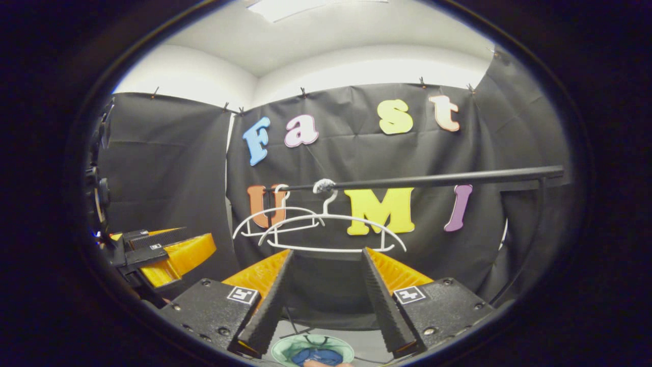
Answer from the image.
**farther from camera: the black rail at x=433, y=179 or point x=210, y=119?**
Point x=210, y=119

**Need depth of point x=350, y=254 from the camera.**
78.7 centimeters

**How far apart, point to point, are point x=350, y=254 and the black rail at x=433, y=179?**
72.9 centimeters

**Give the depth of point x=338, y=112 relative to the camera.**
87.7 centimeters

**Camera-to-point x=429, y=145 range?**
72.0 centimeters

**How far from the camera would you say point x=190, y=197 is?**
68.9 centimeters

**Tell me how far it is between point x=190, y=197 and point x=429, y=145.**
135.5 centimeters

**If you measured straight from point x=375, y=237 to point x=438, y=233 with a ruler, what would you get?**
33.3 centimeters

